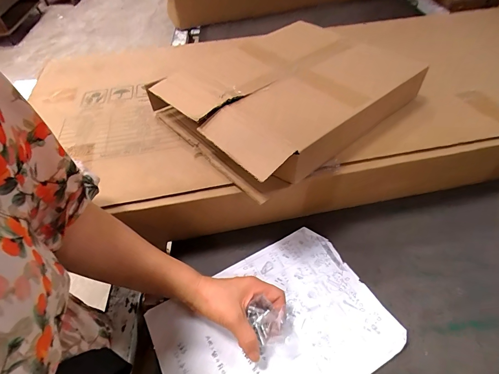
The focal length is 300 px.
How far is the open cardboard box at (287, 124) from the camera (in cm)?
48.8
